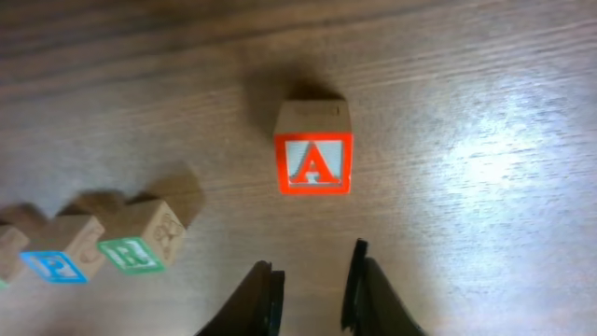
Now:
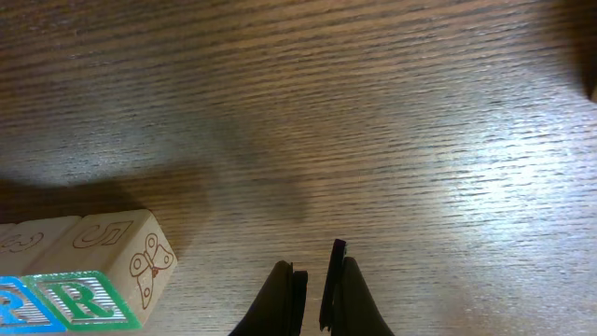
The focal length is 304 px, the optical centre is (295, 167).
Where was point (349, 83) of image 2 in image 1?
[163, 150]
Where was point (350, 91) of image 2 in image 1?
[165, 154]
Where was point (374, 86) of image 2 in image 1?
[176, 151]
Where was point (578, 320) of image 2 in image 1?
hidden
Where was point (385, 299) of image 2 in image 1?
[236, 263]
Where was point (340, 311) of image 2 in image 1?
on the gripper
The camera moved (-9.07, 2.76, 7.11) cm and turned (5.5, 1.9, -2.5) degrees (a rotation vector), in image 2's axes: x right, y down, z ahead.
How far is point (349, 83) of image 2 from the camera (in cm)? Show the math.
Same point in image 1: (163, 150)
Lens distortion: small
Corrected for the turn = (163, 150) rotated by (-5.5, -1.9, 2.5) degrees = (151, 173)
Disparity in x = 151 − 349 = -198 px
Pixels from centre = 151 − 295 = -144 px
Depth = (focal length × move right − pixels from centre × move ahead) ÷ disparity = (304 × (-9.07) − (-144) × 7.11) ÷ (-198) = (-2757.28 − (-1023.84)) ÷ (-198) = -1733.44 ÷ (-198) = 8.8 cm
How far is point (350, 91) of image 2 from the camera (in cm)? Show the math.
Same point in image 1: (165, 154)
Lens distortion: small
Corrected for the turn = (165, 154) rotated by (-5.5, -1.9, 2.5) degrees = (153, 177)
Disparity in x = 153 − 350 = -197 px
Pixels from centre = 153 − 295 = -142 px
Depth = (focal length × move right − pixels from centre × move ahead) ÷ disparity = (304 × (-9.07) − (-142) × 7.11) ÷ (-197) = (-2757.28 − (-1009.62)) ÷ (-197) = -1747.66 ÷ (-197) = 8.9 cm
